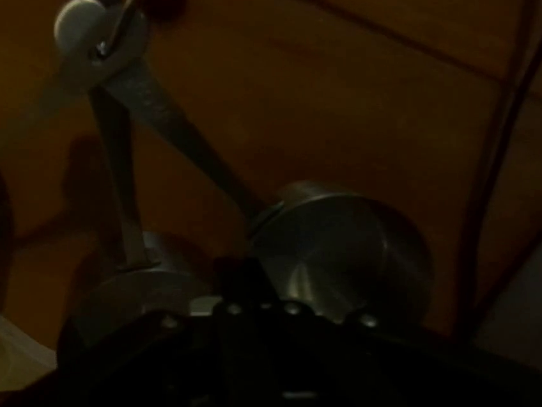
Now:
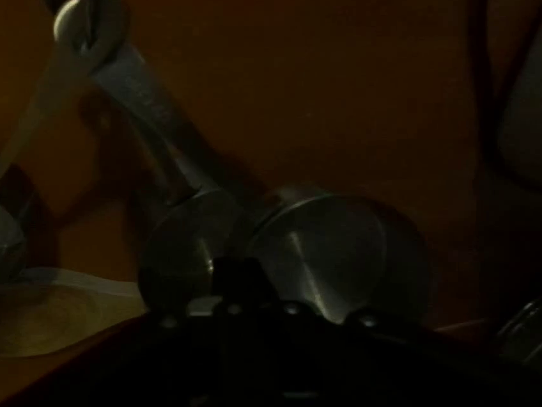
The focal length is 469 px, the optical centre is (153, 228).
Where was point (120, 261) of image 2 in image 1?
[51, 324]
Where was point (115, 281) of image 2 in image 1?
[38, 343]
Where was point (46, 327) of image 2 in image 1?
out of view
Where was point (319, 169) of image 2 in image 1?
hidden
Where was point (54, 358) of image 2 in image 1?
out of view
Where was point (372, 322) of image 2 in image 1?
on the gripper
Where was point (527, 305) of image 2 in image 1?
out of view
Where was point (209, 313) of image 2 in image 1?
on the gripper
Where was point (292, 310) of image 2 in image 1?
on the gripper
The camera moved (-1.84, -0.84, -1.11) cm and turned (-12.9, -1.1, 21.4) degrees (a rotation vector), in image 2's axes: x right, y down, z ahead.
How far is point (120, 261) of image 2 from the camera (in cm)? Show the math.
Same point in image 1: (51, 324)
Lens distortion: small
With the camera's turn undone = (51, 324) rotated by (12.9, 1.1, -21.4) degrees = (84, 247)
Shift in x = 84 - 120 = -36 px
Pixels from centre = 84 - 153 = -69 px
Depth = (focal length * move right - pixels from centre * move ahead) / shift = (469 * (-1.84) - (-69) * (-1.11)) / (-36) = (-862.96 - 76.59) / (-36) = -939.55 / (-36) = 26.1 cm
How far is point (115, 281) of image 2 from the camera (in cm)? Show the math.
Same point in image 1: (38, 343)
Lens distortion: small
With the camera's turn undone = (38, 343) rotated by (12.9, 1.1, -21.4) degrees = (80, 268)
Shift in x = 80 - 115 = -35 px
Pixels from centre = 80 - 153 = -73 px
Depth = (focal length * move right - pixels from centre * move ahead) / shift = (469 * (-1.84) - (-73) * (-1.11)) / (-35) = (-862.96 - 81.03) / (-35) = -943.99 / (-35) = 27.0 cm
